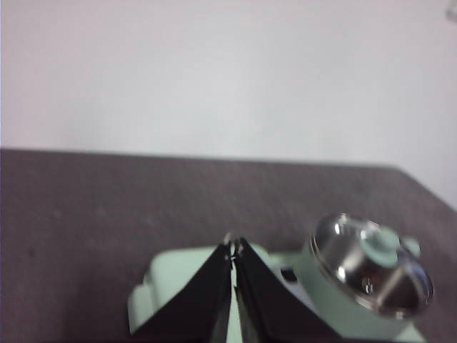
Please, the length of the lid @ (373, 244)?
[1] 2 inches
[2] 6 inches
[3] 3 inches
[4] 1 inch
[2]
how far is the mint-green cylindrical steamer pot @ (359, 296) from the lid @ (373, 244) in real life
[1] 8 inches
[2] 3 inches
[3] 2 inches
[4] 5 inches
[2]
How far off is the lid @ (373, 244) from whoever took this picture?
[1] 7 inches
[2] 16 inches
[2]
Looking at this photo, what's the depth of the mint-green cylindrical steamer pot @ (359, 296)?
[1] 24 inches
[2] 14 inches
[2]
